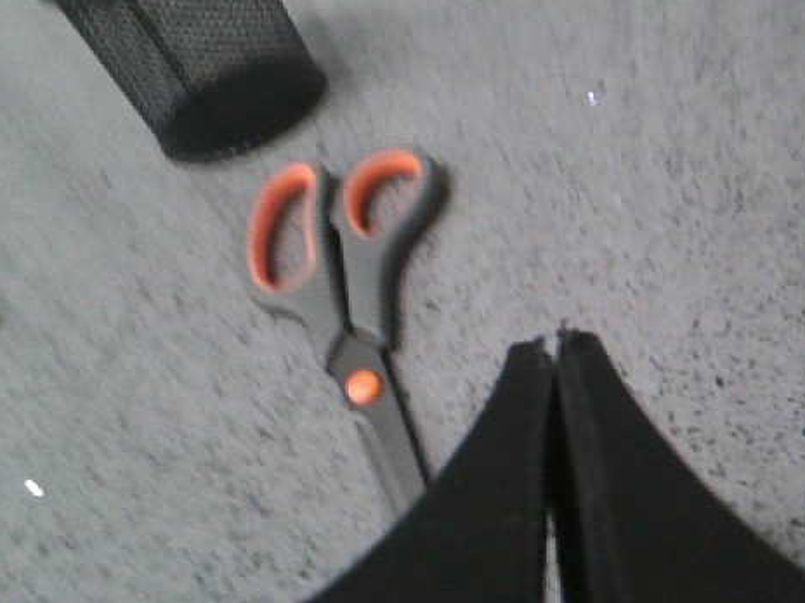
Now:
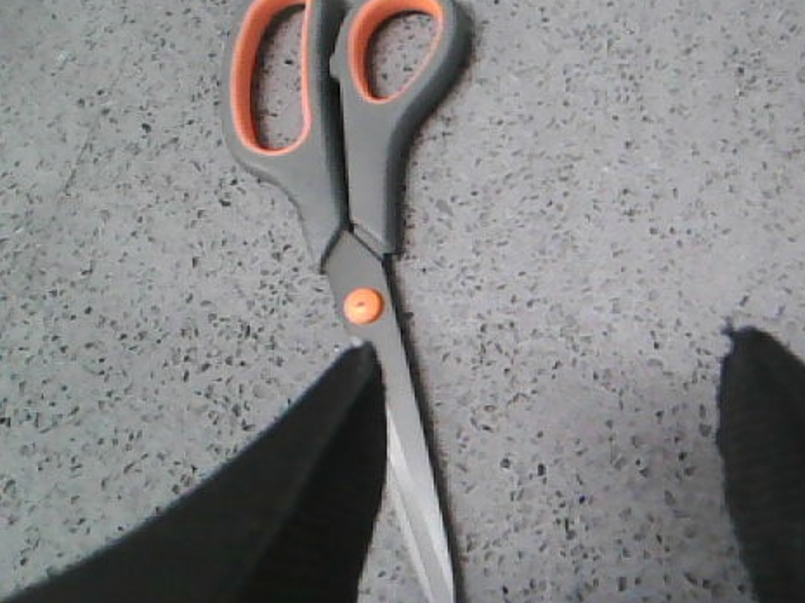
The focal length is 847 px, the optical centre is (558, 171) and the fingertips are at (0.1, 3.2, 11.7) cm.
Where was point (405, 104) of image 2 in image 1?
[392, 232]
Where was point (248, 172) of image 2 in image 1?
[264, 311]
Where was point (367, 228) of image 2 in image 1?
[365, 327]
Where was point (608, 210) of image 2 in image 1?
[571, 280]
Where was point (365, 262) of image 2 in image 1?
[365, 354]
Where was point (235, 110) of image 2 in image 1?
[252, 265]
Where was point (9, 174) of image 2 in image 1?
[56, 353]
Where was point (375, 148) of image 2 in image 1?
[370, 268]
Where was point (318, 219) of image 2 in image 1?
[323, 329]
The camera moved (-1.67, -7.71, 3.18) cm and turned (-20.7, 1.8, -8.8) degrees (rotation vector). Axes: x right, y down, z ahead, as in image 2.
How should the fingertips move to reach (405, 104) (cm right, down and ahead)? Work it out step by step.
Match in image 1: (392, 232)
Lens distortion: small
Without the rotation = (392, 232) rotated by (20.7, -1.8, 8.8) degrees = (372, -111)
Parallax in y = -111 - 104 = -215 px
Pixels from centre = -111 - 171 = -282 px
Depth = (focal length · move down - pixels from centre · move ahead) / parallax = (847 · (-7.71) - (-282) · 3.18) / (-215) = (-6530.37 - (-896.76)) / (-215) = -5633.61 / (-215) = 26.2 cm
Right of the camera = (x - centre x) · depth / focal length = (405 - 558) · 26.2 / 847 = -4.7 cm
Down from the camera = (y - centre y) · depth / focal length = (104 - 171) · 26.2 / 847 = -2.1 cm
From the fingertips = (right, down, depth) - fingertips = (-4.7, -2.1, 26.2) - (0.1, 3.2, 11.7) = (-4.8, -5.3, 14.5) cm
If I closed now, would that point be between the fingertips? no
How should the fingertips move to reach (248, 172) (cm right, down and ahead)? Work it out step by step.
Match in image 1: (264, 311)
Lens distortion: small
Without the rotation = (264, 311) rotated by (20.7, -1.8, 8.8) degrees = (234, -48)
Parallax in y = -48 - 172 = -220 px
Pixels from centre = -48 - 171 = -219 px
Depth = (focal length · move down - pixels from centre · move ahead) / parallax = (847 · (-7.71) - (-219) · 3.18) / (-220) = (-6530.37 - (-696.42)) / (-220) = -5833.95 / (-220) = 26.5 cm
Right of the camera = (x - centre x) · depth / focal length = (248 - 558) · 26.5 / 847 = -9.7 cm
Down from the camera = (y - centre y) · depth / focal length = (172 - 171) · 26.5 / 847 = 0.0 cm
From the fingertips = (right, down, depth) - fingertips = (-9.7, 0.0, 26.5) - (0.1, 3.2, 11.7) = (-9.8, -3.2, 14.8) cm
If I closed now, would that point be between the fingertips? no
